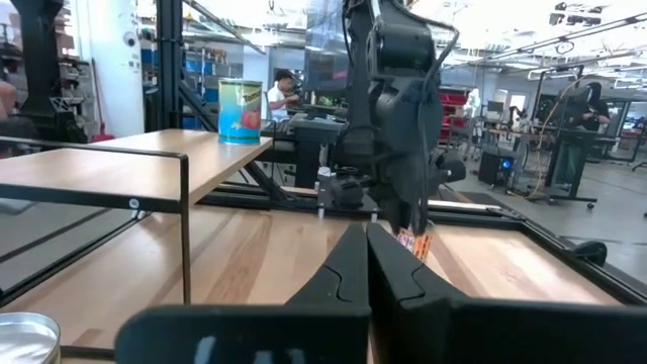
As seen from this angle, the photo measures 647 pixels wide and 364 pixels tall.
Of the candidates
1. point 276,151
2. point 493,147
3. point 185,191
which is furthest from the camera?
point 493,147

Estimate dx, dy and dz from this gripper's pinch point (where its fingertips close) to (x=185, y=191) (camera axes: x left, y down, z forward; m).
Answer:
(0.118, -0.014, 0.134)

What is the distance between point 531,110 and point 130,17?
4885 mm

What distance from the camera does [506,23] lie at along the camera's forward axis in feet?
14.045

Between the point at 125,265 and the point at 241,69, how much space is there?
13.596 feet

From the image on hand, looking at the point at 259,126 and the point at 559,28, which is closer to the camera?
the point at 259,126

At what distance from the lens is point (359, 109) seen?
0.610 meters

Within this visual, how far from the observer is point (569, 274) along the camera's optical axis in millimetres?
511

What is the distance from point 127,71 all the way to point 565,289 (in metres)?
4.169

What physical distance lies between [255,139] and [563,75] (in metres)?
5.014

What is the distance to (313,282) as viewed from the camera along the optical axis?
66 millimetres

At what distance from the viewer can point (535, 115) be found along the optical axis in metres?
4.171

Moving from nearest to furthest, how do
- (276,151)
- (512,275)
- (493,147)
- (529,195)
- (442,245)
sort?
(512,275) < (442,245) < (276,151) < (529,195) < (493,147)

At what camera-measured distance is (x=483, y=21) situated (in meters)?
4.295

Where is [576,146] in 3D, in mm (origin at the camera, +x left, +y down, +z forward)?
(-2939, -468, 3863)

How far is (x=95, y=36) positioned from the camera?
341.2 centimetres

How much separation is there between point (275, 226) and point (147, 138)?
0.251 metres

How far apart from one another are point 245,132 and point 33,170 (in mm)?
264

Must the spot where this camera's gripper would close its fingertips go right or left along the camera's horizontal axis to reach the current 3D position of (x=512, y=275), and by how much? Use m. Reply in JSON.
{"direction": "right", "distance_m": 0.266}

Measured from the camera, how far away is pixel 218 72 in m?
4.151

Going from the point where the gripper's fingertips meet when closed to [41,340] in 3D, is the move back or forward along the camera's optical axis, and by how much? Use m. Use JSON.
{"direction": "forward", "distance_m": 0.062}

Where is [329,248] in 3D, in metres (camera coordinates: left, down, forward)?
(0.001, 0.101, 0.527)

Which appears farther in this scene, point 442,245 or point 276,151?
point 276,151

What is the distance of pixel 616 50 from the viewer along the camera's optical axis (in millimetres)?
4109

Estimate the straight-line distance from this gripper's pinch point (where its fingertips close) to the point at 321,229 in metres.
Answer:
0.494

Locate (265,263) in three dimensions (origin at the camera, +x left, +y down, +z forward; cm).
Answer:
(9.1, 11.0, 45.9)
